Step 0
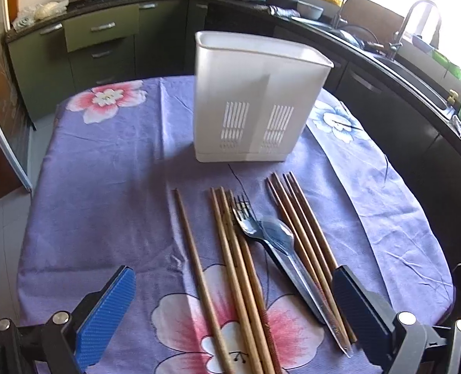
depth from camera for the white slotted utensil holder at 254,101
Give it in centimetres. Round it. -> about 24 centimeters
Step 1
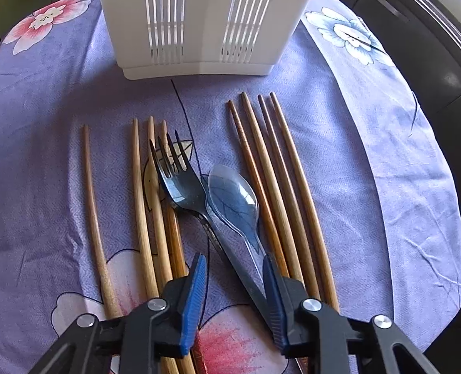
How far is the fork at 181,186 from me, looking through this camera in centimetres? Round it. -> about 15 centimeters
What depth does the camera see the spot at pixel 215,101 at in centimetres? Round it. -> about 18 centimeters
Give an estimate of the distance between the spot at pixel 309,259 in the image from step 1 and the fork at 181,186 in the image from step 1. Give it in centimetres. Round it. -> about 10 centimeters
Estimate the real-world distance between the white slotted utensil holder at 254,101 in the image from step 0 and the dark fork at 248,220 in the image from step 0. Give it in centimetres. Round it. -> about 13 centimeters
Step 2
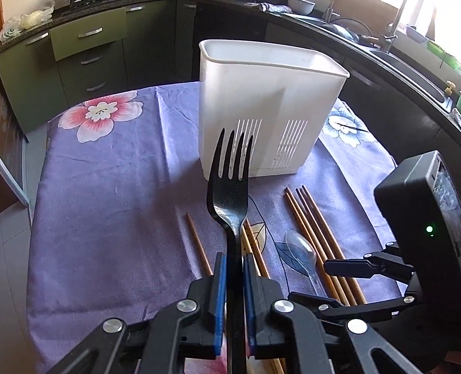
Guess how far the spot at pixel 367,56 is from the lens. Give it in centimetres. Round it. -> about 62 centimeters
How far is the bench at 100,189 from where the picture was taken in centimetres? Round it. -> about 27 centimeters
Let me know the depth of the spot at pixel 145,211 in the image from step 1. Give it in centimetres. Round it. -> about 15 centimeters
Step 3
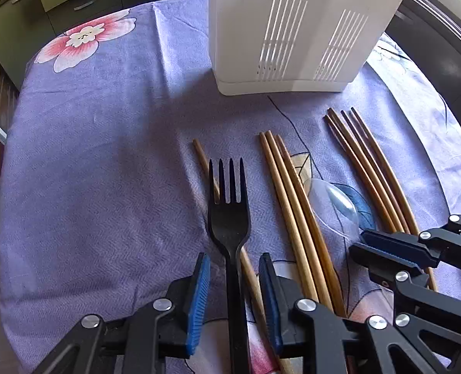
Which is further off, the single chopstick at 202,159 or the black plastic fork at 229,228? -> the single chopstick
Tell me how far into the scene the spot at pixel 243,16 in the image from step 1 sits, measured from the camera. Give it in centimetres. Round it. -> about 13 centimeters
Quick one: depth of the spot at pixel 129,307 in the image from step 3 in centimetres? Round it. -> about 12 centimeters
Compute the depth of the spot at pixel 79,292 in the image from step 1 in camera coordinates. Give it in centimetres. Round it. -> about 12 centimeters
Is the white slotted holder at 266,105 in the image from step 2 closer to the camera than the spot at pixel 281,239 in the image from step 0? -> yes
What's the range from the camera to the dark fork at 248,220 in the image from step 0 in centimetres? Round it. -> about 26 centimeters
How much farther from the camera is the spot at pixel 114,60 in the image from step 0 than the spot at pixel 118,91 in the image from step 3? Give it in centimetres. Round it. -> 116 centimeters
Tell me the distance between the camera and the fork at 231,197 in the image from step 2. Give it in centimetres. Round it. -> about 15 centimeters
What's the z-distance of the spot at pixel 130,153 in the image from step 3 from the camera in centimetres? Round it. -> about 17 centimeters
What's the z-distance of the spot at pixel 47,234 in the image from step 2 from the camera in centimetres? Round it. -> about 22 centimeters
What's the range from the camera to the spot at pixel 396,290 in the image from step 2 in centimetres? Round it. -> about 22 centimeters
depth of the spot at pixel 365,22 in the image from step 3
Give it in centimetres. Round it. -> about 12 centimeters
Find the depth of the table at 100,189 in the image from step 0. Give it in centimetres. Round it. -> about 26 centimeters
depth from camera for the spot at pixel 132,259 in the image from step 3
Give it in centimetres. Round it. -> about 14 centimeters
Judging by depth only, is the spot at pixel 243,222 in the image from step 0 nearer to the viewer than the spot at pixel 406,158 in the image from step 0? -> yes
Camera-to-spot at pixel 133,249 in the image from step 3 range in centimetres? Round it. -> about 14 centimeters
